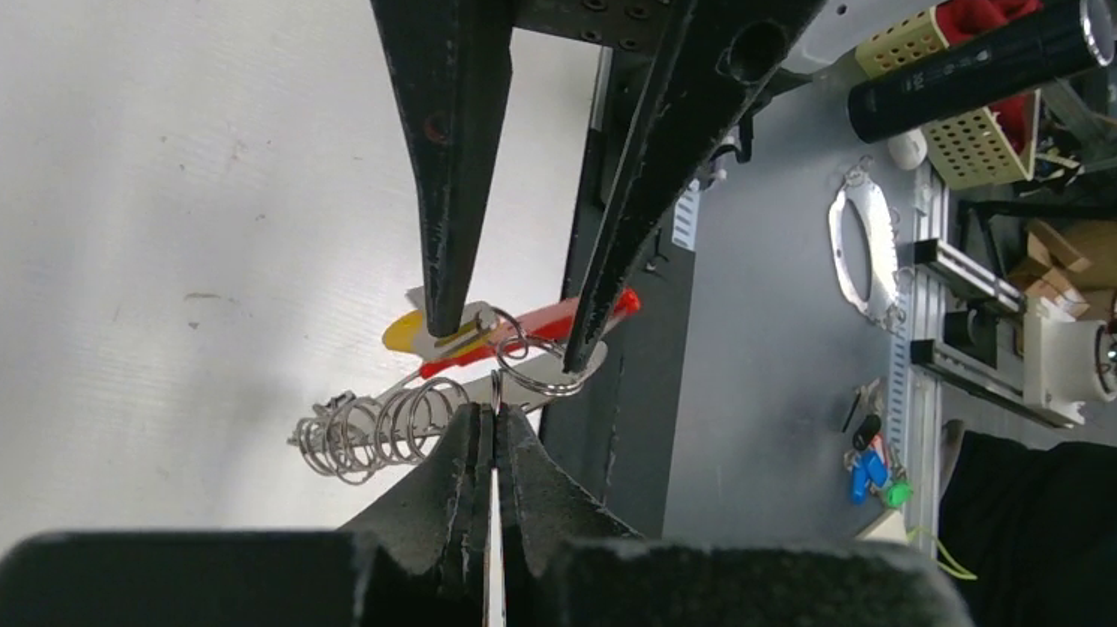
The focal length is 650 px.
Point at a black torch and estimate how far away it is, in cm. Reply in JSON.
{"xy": [1056, 42], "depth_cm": 58.3}
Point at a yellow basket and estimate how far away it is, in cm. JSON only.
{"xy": [977, 160], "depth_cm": 80.7}
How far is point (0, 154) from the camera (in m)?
0.307
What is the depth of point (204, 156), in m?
0.356
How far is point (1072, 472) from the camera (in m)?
0.890
